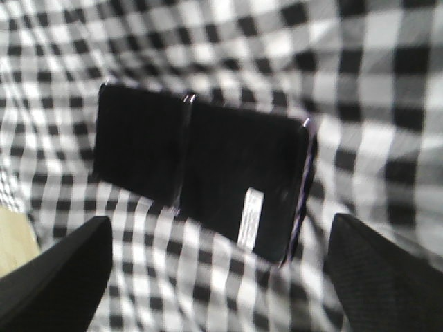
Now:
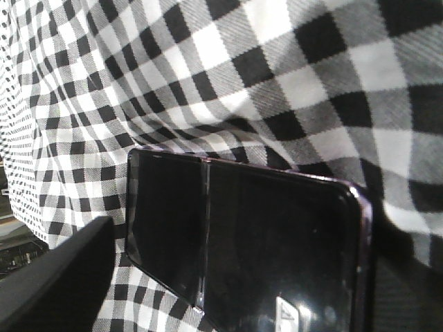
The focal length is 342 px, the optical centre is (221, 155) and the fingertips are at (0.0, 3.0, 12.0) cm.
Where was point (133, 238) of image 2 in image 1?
[102, 160]
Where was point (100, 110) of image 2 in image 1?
[73, 42]
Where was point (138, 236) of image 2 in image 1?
[109, 157]
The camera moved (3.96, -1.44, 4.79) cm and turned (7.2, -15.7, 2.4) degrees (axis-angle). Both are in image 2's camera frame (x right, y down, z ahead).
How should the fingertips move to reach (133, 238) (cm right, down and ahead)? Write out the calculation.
Match in image 1: (102, 160)
Lens distortion: small
Without the rotation = (102, 160) rotated by (-7.2, 15.7, -2.4) degrees = (201, 205)
Shift in x = 201 − 133 = 68 px
Pixels from centre = 201 − 221 = -20 px
Depth = (focal length × move right − pixels from centre × move ahead) ÷ shift = (342 × 3.96 − (-20) × 4.79) ÷ 68 = (1354.32 − (-95.8)) ÷ 68 = 1450.12 ÷ 68 = 21.3 cm
Right of the camera = (x − centre x) × depth ÷ focal length = (133 − 221) × 21.3 ÷ 342 = -5.5 cm
Down from the camera = (y − centre y) × depth ÷ focal length = (238 − 155) × 21.3 ÷ 342 = 5.2 cm
From the fingertips = (right, down, depth) − fingertips = (-5.5, 5.2, 21.3) − (0.0, 3.0, 12.0) = (-5.5, 2.2, 9.3) cm
Is that point where the fingertips would close? no
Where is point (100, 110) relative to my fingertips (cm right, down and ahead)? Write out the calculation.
Match in image 1: (73, 42)
Lens distortion: small
Without the rotation = (73, 42) rotated by (-7.2, 15.7, -2.4) degrees = (174, 98)
Shift in x = 174 − 100 = 74 px
Pixels from centre = 174 − 221 = -47 px
Depth = (focal length × move right − pixels from centre × move ahead) ÷ shift = (342 × 3.96 − (-47) × 4.79) ÷ 74 = (1354.32 − (-225.13)) ÷ 74 = 1579.45 ÷ 74 = 21.3 cm
Right of the camera = (x − centre x) × depth ÷ focal length = (100 − 221) × 21.3 ÷ 342 = -7.5 cm
Down from the camera = (y − centre y) × depth ÷ focal length = (110 − 155) × 21.3 ÷ 342 = -2.8 cm
From the fingertips = (right, down, depth) − fingertips = (-7.5, -2.8, 21.3) − (0.0, 3.0, 12.0) = (-7.5, -5.8, 9.3) cm
Is that point where the fingertips would close? no
